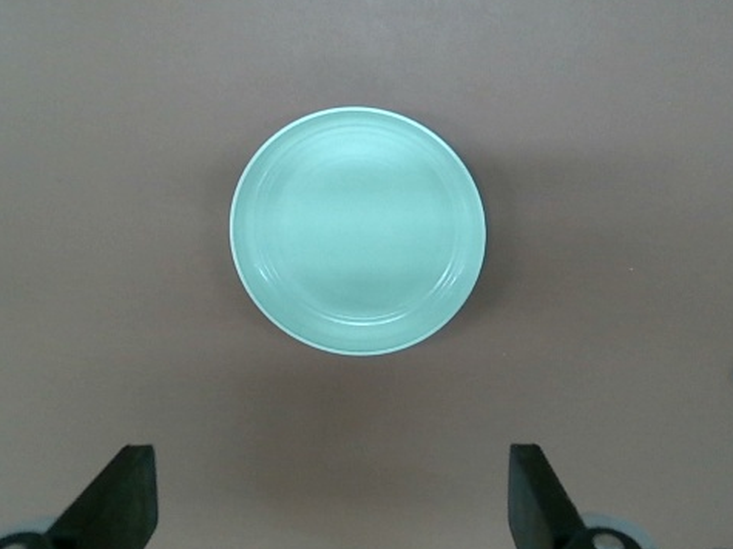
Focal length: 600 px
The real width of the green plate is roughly 19.7 centimetres.
